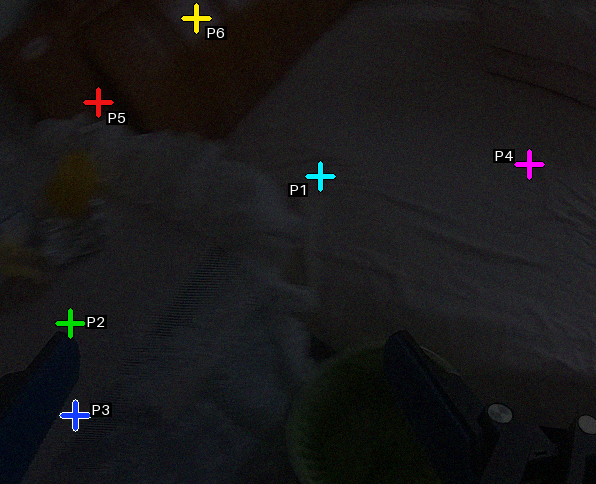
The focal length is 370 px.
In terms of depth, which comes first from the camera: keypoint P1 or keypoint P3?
Keypoint P3
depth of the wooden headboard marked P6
71.6 cm
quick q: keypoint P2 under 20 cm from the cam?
No
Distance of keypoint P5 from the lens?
61.0 cm
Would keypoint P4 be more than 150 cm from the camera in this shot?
No
